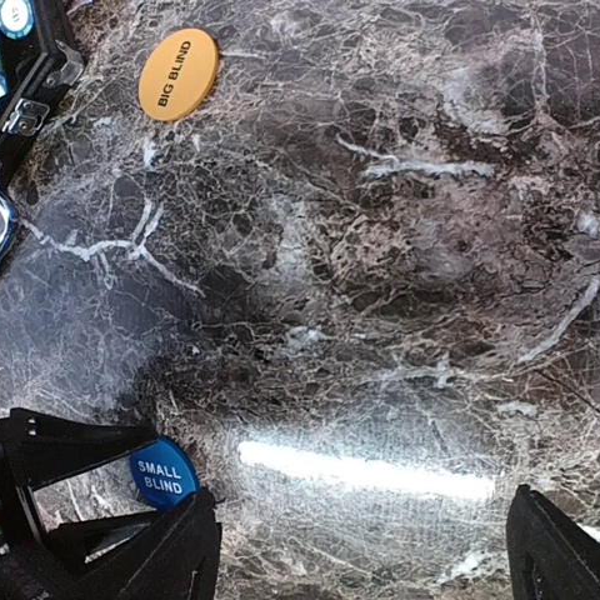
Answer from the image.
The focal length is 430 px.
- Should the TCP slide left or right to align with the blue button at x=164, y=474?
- Left
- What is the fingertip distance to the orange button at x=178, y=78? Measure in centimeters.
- 19.9cm
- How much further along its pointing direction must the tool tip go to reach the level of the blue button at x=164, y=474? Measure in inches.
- 3.0in
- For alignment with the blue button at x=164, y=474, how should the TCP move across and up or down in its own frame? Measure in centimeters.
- 10.6cm to the left, 8.1cm down
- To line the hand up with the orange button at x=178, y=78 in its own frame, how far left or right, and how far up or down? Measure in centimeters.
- 8.9cm to the left, 10.9cm up
